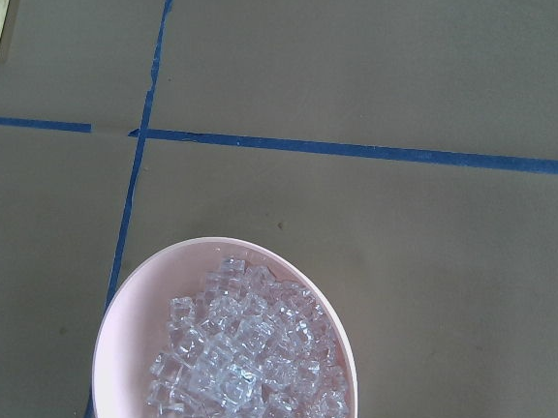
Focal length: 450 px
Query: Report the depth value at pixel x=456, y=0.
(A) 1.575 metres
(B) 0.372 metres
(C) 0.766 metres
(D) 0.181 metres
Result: (B)
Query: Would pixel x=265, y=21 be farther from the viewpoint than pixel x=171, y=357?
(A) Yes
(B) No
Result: (A)
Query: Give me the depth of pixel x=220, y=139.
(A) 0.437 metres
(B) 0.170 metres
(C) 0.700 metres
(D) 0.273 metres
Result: (A)
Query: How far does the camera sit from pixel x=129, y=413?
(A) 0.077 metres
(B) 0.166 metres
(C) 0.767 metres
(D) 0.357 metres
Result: (D)
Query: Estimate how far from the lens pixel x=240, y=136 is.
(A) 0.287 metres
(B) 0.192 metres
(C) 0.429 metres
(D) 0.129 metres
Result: (C)
